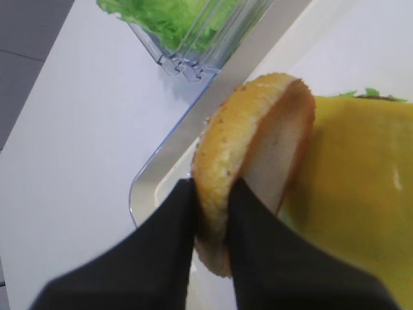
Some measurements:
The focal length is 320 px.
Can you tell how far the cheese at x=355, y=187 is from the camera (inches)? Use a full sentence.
Looking through the camera, the cheese at x=355, y=187 is about 6.1in away.
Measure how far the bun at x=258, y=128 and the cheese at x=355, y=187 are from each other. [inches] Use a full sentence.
The direct distance between the bun at x=258, y=128 and the cheese at x=355, y=187 works out to 2.9in.
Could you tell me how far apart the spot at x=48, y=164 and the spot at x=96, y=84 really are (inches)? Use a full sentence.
The distance of the spot at x=48, y=164 from the spot at x=96, y=84 is about 7.1in.
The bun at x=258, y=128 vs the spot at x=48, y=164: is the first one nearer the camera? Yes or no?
Yes.
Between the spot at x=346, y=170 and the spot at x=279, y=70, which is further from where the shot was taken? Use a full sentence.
Comparing how far the spot at x=279, y=70 and the spot at x=346, y=170 are from the camera, the farther is the spot at x=279, y=70.
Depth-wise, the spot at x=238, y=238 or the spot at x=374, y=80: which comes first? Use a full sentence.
In this photo, of the spot at x=238, y=238 and the spot at x=374, y=80, the one closer to the camera is the spot at x=238, y=238.
